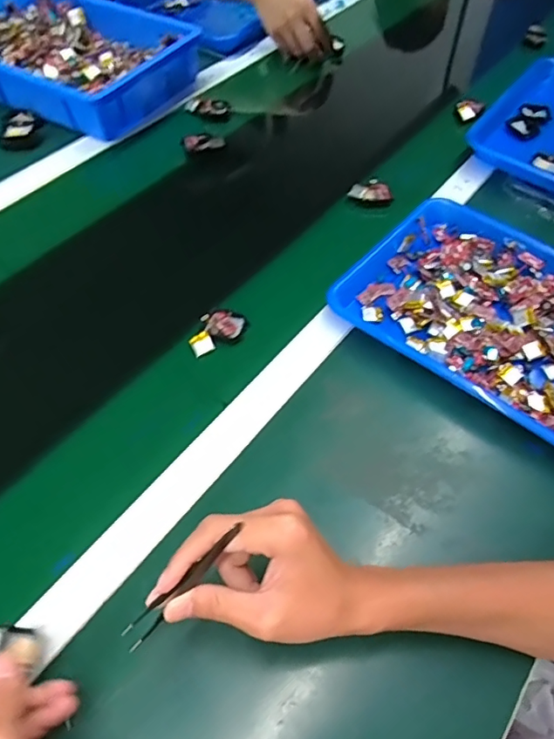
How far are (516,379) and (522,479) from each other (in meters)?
0.10

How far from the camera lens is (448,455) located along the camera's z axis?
0.47 m

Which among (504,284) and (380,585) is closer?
(380,585)

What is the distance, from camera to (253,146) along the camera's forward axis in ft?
7.68

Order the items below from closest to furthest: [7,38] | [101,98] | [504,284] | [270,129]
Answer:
[504,284] → [101,98] → [7,38] → [270,129]

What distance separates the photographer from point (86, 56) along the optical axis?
897mm

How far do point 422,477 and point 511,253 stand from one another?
12.39 inches

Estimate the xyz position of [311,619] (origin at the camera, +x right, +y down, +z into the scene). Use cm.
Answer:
(2.1, 15.5, 30.5)

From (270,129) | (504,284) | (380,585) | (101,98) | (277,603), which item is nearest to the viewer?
(277,603)

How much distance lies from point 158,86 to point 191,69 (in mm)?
88

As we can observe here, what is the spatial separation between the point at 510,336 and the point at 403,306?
0.12 metres

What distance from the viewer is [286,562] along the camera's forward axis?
0.30 metres

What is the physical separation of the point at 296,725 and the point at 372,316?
0.39 metres

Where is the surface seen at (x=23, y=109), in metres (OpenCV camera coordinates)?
(-0.340, -0.346, 0.807)

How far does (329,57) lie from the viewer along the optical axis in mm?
936

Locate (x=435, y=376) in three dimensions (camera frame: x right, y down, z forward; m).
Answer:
(0.155, 0.008, 0.500)

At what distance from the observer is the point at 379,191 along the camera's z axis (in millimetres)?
711

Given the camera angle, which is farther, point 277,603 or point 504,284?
point 504,284

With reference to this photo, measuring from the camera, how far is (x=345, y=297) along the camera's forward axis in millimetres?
562

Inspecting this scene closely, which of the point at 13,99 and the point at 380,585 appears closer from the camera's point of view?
the point at 380,585

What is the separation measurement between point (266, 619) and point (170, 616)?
0.191 feet

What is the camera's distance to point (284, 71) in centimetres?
95.6

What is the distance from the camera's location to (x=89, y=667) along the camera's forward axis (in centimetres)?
36.3
